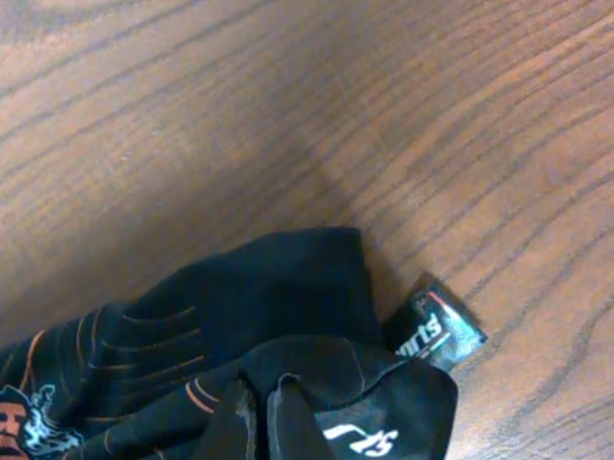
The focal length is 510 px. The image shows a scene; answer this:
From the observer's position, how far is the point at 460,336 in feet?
0.66

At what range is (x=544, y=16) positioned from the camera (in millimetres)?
207

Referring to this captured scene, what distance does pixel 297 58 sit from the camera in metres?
0.22

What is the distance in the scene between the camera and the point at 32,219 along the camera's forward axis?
230 millimetres

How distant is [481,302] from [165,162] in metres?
0.14

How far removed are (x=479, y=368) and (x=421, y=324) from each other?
0.089 feet

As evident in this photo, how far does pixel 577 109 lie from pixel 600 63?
1.9 centimetres

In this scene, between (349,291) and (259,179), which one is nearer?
(349,291)

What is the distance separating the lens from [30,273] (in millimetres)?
228

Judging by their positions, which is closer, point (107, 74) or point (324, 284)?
point (324, 284)

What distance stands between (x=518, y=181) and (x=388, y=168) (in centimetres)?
4.9

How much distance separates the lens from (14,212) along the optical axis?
0.23 m

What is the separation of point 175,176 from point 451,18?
13.2cm

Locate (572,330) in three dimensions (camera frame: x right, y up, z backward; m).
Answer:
(0.098, -0.037, -0.198)

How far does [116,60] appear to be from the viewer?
0.753ft

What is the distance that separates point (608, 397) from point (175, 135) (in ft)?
0.65

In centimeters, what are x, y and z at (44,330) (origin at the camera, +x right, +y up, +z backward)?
(-12.0, -4.6, -22.1)

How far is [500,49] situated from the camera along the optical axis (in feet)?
0.68

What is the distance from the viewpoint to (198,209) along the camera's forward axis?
220 millimetres

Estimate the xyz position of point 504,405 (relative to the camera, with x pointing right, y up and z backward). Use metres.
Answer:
(0.074, -0.066, -0.199)
